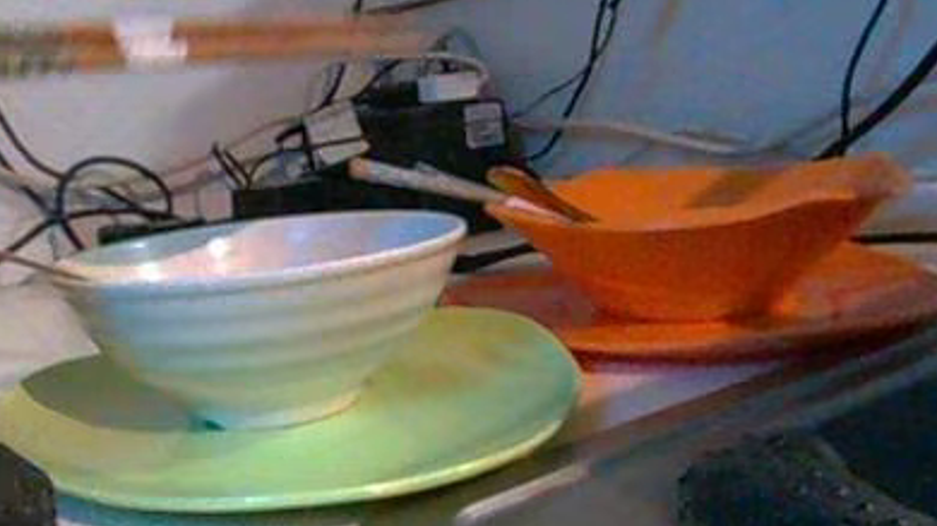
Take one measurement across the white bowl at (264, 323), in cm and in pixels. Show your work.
True size: about 11.5 cm
Opposite edges: (99, 344), (432, 303)
Size in pixels = sqrt((432 - 99)^2 + (344 - 303)^2) = 336 px
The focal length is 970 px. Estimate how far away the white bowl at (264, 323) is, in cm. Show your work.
Distance = focal length * true size / size in pixels = 970 * 11.5 / 336 = 33.2 cm
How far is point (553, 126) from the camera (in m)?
0.774
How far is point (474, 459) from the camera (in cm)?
27.7
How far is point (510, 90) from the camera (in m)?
0.827
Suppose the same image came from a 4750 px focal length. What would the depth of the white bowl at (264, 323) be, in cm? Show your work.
Distance = focal length * true size / size in pixels = 4750 * 11.5 / 336 = 162.6 cm
